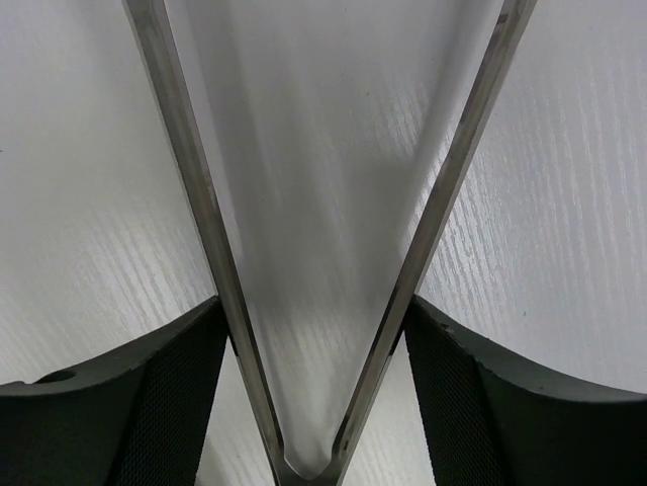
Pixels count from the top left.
1. What's the length of the vector from the spot at (249, 231) to the spot at (198, 396)? In centimetres, please. Digits only.
5.7
2. Please compute the straight-line distance between the spot at (476, 187) and the spot at (139, 387). In centimetres, please. Digits only.
11.7
3. Which lies at the greater depth: the spot at (139, 387) or the spot at (476, 187)?
spot at (476, 187)
